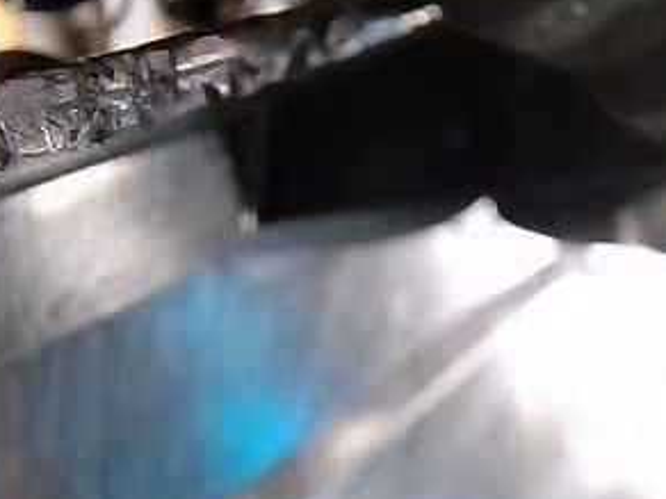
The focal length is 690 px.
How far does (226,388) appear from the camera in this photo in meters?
0.087

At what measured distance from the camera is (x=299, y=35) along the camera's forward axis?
0.075 metres

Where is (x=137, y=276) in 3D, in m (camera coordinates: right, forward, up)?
(-0.022, 0.075, -0.003)

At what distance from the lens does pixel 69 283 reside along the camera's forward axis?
0.228 ft

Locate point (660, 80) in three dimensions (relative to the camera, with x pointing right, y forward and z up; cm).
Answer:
(2.4, 5.5, 1.2)

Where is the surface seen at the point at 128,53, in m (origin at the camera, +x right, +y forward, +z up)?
(-0.019, 0.063, 0.018)

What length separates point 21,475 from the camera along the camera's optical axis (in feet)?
0.224

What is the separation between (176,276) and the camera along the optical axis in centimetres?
7.9

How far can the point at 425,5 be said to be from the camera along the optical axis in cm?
7.9

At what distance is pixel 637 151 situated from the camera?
0.076 meters

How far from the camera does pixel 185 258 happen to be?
8.0 cm

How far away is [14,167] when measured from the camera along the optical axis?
0.059m
